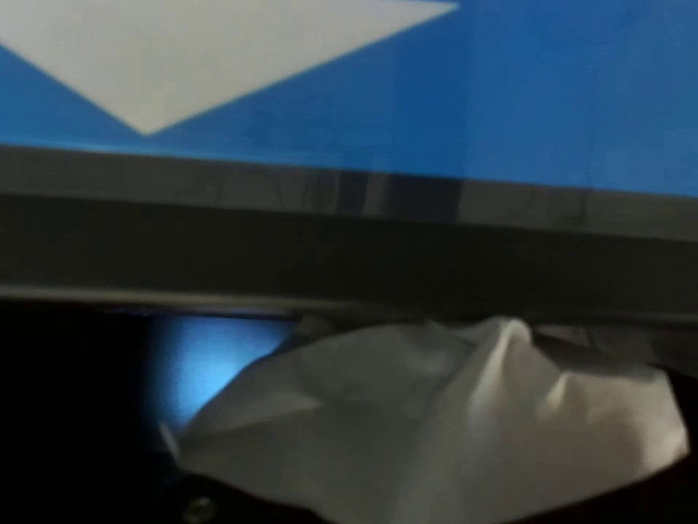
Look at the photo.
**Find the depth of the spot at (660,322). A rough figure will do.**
9 centimetres.

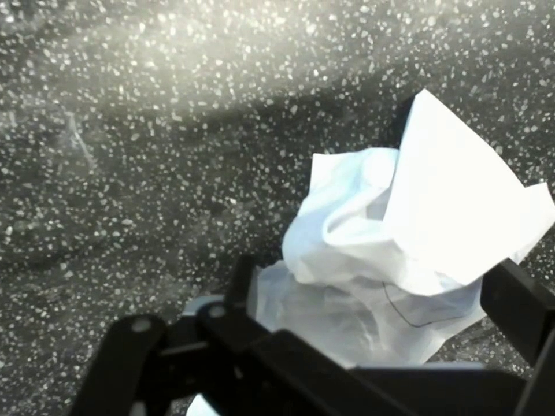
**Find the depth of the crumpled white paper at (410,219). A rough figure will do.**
14 centimetres.

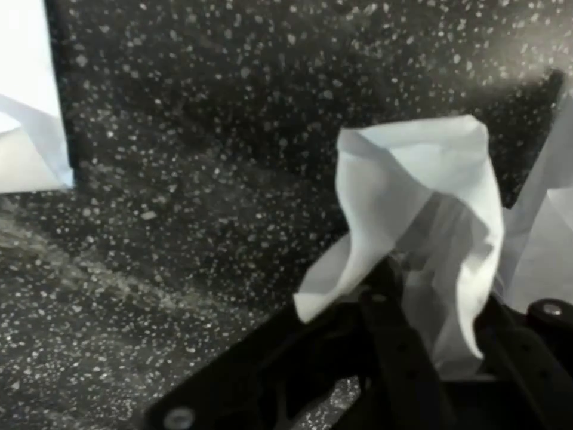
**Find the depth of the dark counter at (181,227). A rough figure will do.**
17 centimetres.

